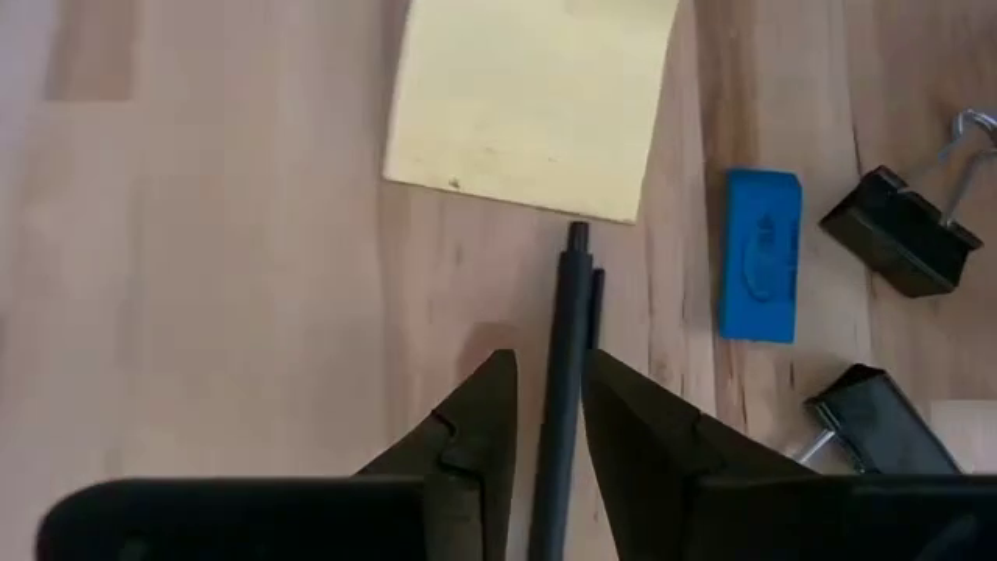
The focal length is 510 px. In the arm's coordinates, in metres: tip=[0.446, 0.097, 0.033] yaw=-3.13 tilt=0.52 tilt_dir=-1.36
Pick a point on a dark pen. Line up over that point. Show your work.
Dark pen: pixel (556, 388)
Where the gripper would land: (558, 365)
Gap right in the image ≈ -0.001 m
Gap up in the image ≈ -0.006 m
Image right, in the arm's axes = (cos(yaw), sin(yaw)) = (cos(-3.13), sin(-3.13)) = (-1.000, -0.012)
Image up, in the arm's axes = (-sin(yaw), cos(yaw)) = (0.012, -1.000)
Move = gap right · image right + gap up · image up = -0.001 · (-1.000, -0.012) + (-0.006) · (0.012, -1.000) = (0.001, 0.006) m
Goal = tip + move = (0.446, 0.097) + (0.001, 0.006) = (0.447, 0.103) m
Distance to move = √(0.001² + 0.006²) = 0.006 m
Lined up before moving (within 0.02 m)? 0.006 < 0.02, so yes
